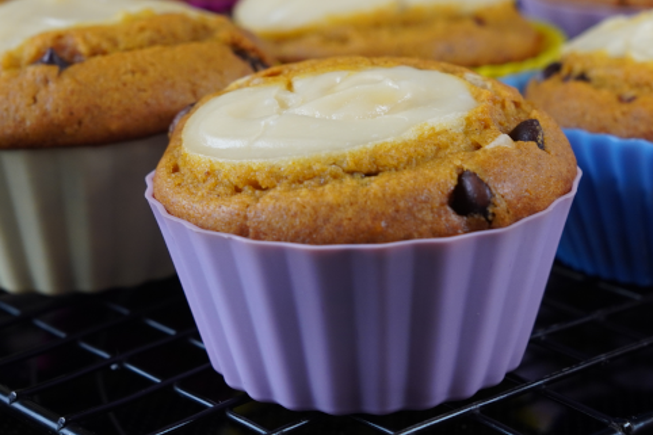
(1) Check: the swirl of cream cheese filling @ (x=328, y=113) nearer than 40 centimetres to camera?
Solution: Yes
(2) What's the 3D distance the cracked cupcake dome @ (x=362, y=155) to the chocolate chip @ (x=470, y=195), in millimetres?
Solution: About 19 millimetres
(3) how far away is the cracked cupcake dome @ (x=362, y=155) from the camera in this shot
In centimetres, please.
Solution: About 21.5 centimetres
